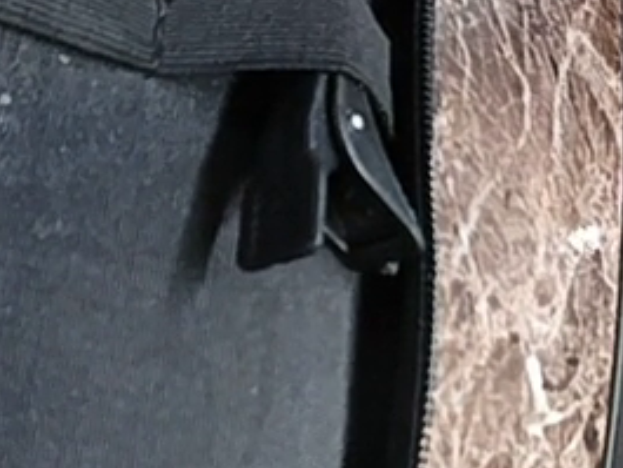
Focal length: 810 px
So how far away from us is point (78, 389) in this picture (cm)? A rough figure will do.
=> About 9 cm.
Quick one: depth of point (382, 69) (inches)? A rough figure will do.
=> Maybe 5 in.
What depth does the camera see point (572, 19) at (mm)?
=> Its depth is about 196 mm.
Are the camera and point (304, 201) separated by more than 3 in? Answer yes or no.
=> Yes
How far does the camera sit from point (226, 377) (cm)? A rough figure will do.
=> About 11 cm.
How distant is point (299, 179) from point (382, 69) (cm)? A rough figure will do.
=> I get 3 cm.
